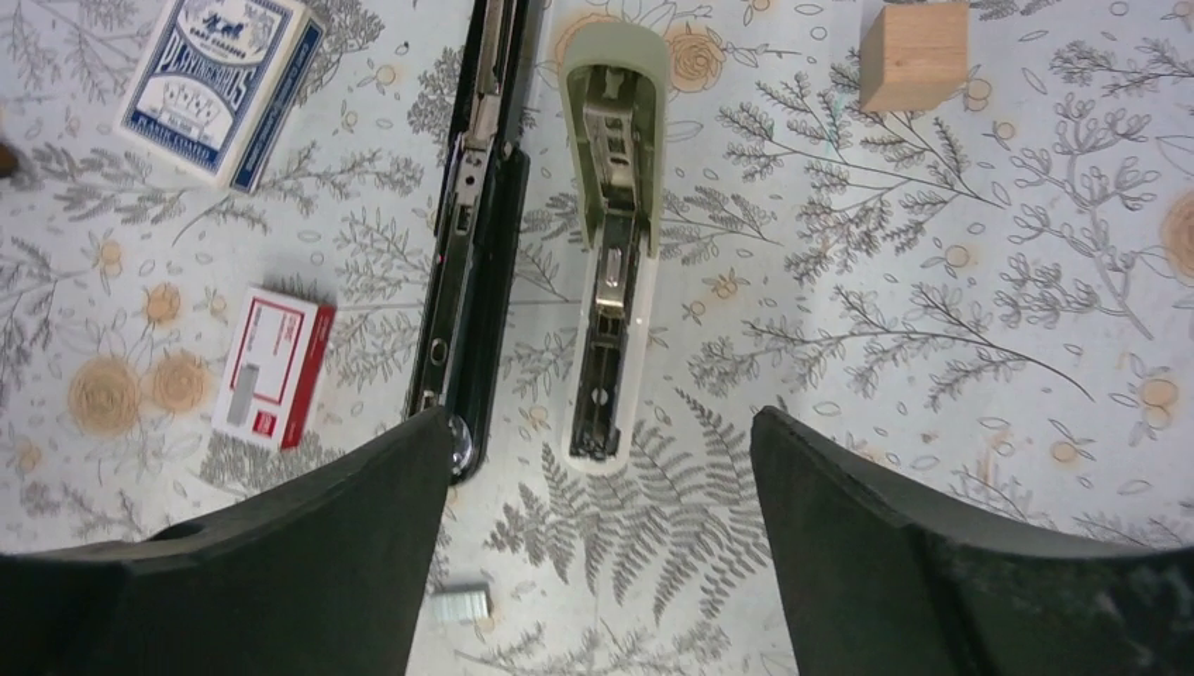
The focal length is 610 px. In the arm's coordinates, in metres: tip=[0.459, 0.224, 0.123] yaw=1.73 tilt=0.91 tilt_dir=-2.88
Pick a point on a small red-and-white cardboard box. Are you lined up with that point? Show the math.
Small red-and-white cardboard box: pixel (283, 327)
Spot straight below the gripper: (635, 396)
Offset right in the image: about -0.156 m
Offset up in the image: about 0.030 m
Image right, in the arm's axes = (cos(yaw), sin(yaw)) = (cos(1.73), sin(1.73)) = (-0.159, 0.987)
Image up, in the arm's axes = (-sin(yaw), cos(yaw)) = (-0.987, -0.159)
Move = offset right * image right + offset up * image up = -0.156 * (-0.159, 0.987) + 0.030 * (-0.987, -0.159) = (-0.005, -0.159) m
New position = tip + move = (0.459, 0.224) + (-0.005, -0.159) = (0.454, 0.065) m
Length of the move = sqrt((-0.005)^2 + (-0.159)^2) = 0.159 m
Lined up (within 0.02 m)? 0.159 >= 0.02, so no
